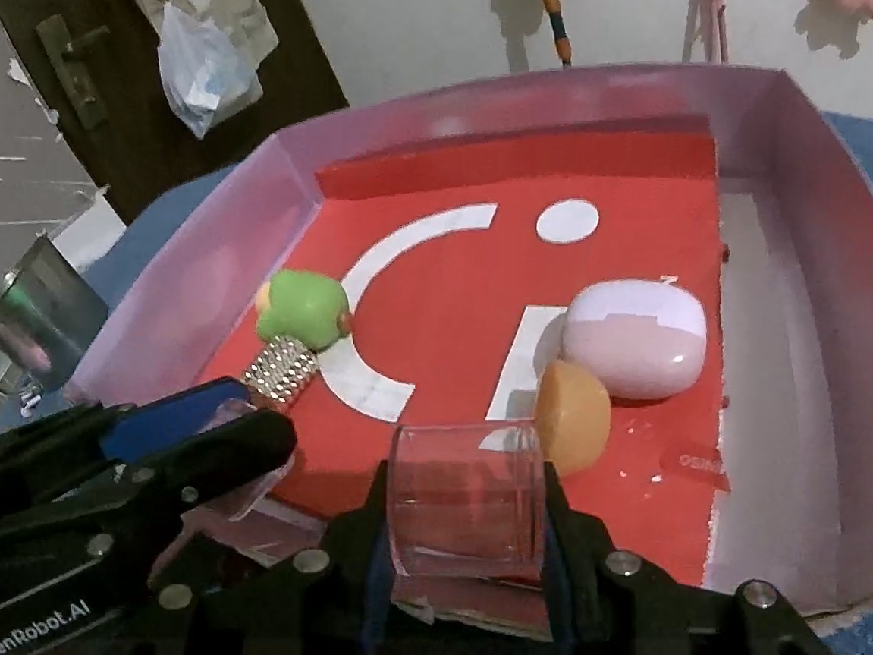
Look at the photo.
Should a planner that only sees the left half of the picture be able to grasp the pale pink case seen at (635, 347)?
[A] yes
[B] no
B
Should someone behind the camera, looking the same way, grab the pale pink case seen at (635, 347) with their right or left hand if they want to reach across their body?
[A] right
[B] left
B
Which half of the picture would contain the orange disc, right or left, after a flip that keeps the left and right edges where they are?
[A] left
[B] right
B
